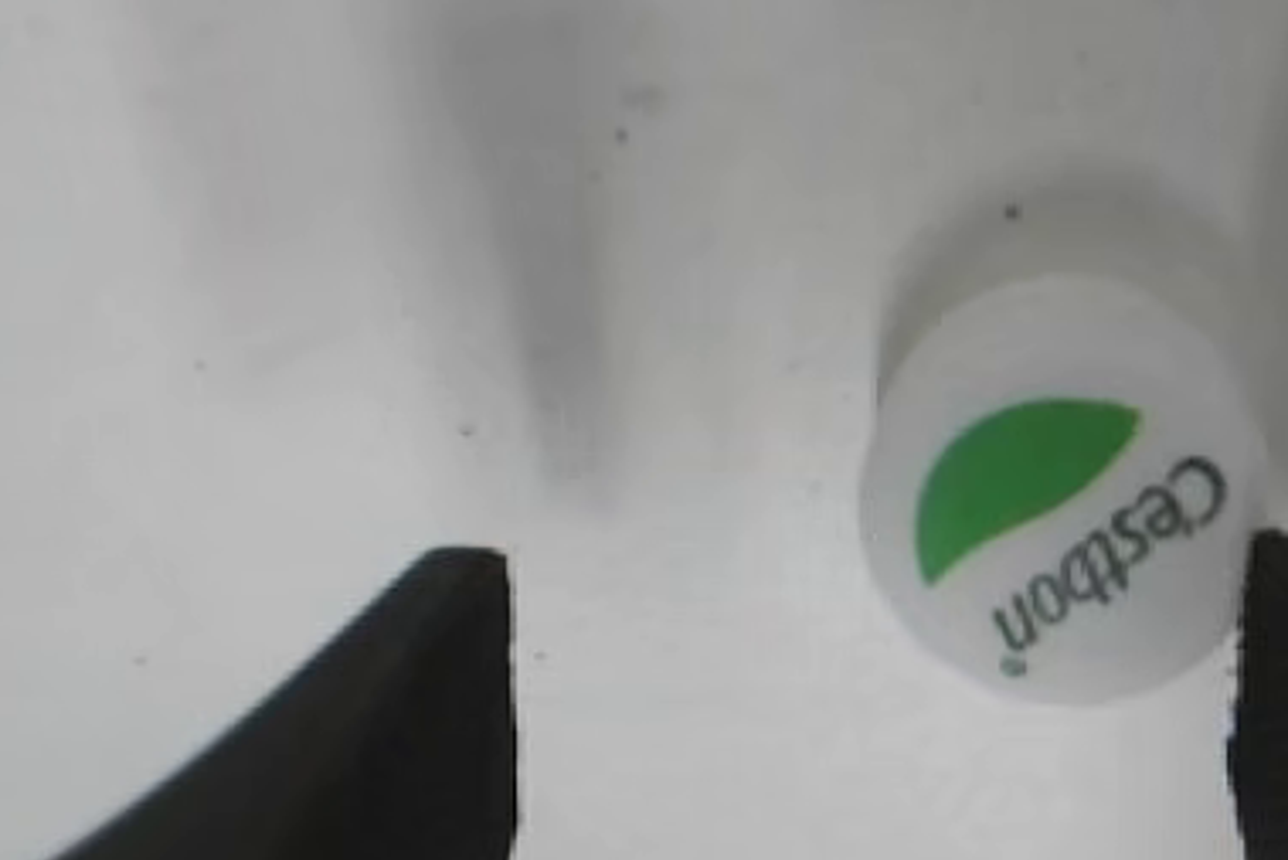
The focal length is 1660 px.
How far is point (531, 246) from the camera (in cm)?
13.0
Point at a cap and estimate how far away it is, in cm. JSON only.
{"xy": [1065, 484], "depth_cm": 11.7}
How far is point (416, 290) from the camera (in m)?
0.133
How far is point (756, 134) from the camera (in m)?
0.124
